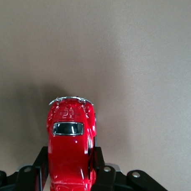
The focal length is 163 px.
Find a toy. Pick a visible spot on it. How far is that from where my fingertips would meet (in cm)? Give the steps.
Where the fingertips would meet: pixel (71, 155), depth ≈ 16.4 cm
Toy: pixel (70, 130), depth ≈ 12.8 cm
Forward = object depth - fingertip depth = 12.8 - 16.4 = -3.6 cm
Right of the fingertips ≈ 0.2 cm
Down from the fingertips ≈ -3.4 cm
Total distance = sqrt(forward^2 + right^2 + down^2) = sqrt((-3.6)^2 + 0.2^2 + (-3.4)^2) = 5.0 cm
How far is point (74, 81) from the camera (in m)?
0.154
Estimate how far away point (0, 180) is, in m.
0.104
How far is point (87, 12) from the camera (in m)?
0.142
